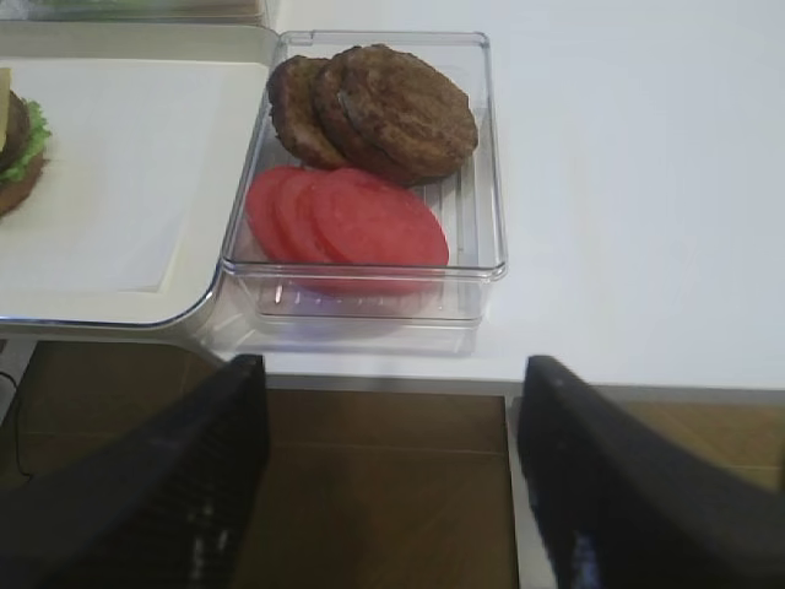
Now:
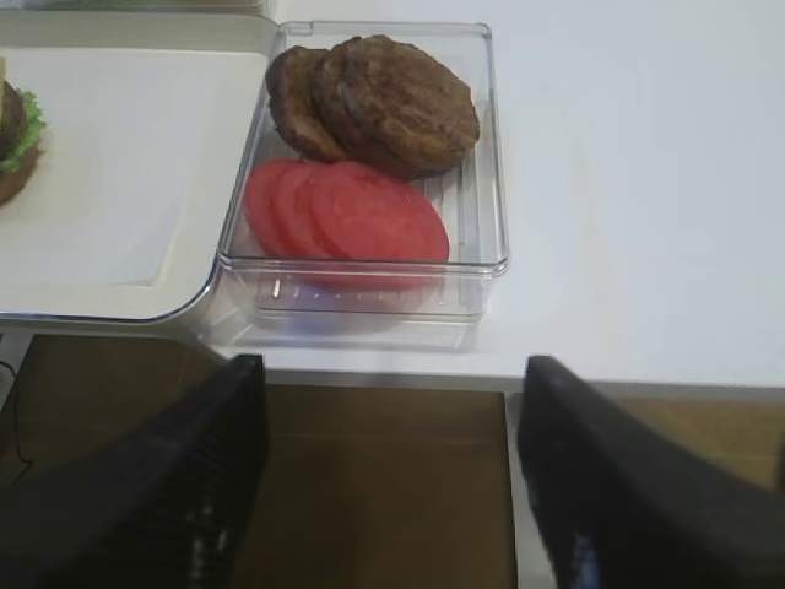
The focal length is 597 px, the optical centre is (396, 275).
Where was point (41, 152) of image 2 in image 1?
[46, 161]
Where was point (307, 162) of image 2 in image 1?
[308, 169]
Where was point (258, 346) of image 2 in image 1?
[259, 351]
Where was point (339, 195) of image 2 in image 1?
[339, 201]
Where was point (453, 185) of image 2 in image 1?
[452, 192]
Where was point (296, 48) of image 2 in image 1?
[297, 57]
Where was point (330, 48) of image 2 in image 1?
[330, 57]
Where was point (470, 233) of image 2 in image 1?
[469, 239]
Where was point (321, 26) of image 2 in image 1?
[322, 35]
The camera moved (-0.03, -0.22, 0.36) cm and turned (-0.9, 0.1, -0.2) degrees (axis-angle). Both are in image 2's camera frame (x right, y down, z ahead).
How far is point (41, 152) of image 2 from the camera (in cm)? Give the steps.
Match in image 1: (46, 161)
Lens distortion: small
Without the rotation = (46, 161) rotated by (0.9, -0.1, 0.2) degrees = (44, 150)
Disparity in x = 44 - 41 = 3 px, too small to triangulate
Depth by eye ≈ 37.9 cm
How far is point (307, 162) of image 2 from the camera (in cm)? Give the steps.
Match in image 1: (308, 169)
Lens distortion: small
Without the rotation = (308, 169) rotated by (0.9, -0.1, 0.2) degrees = (307, 159)
Disparity in y = 159 - 162 = -3 px, too small to triangulate
Depth by eye ≈ 32.6 cm
